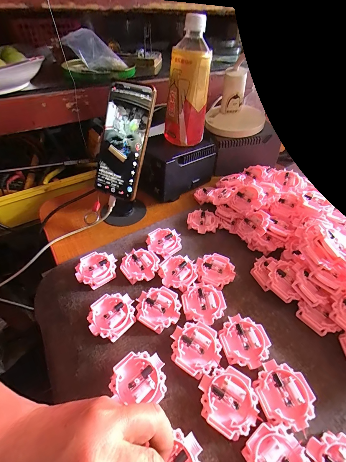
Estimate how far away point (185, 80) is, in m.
0.370
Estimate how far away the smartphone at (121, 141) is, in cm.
35.4
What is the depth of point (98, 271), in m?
0.314
